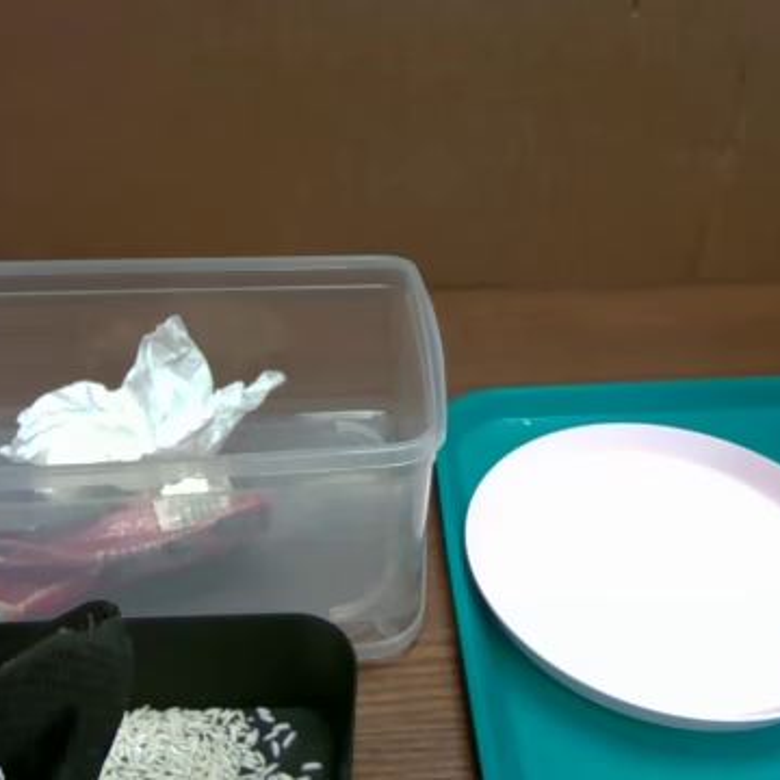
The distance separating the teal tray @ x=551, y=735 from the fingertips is 19.7cm.
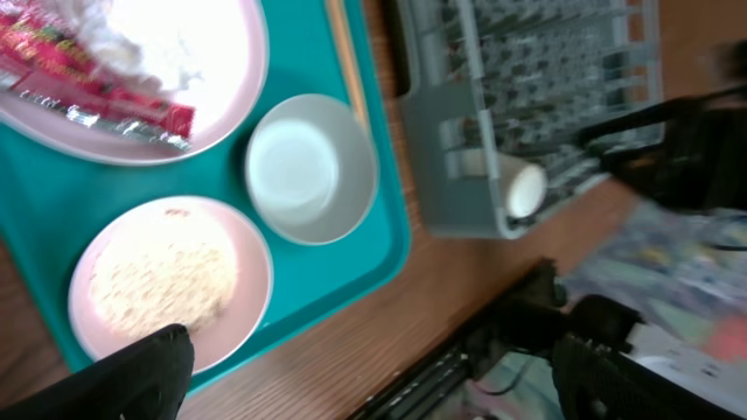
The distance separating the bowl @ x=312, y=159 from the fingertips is 27.5cm.
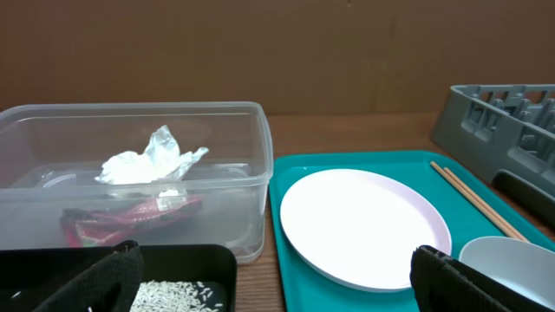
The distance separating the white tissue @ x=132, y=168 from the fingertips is 30.4cm.
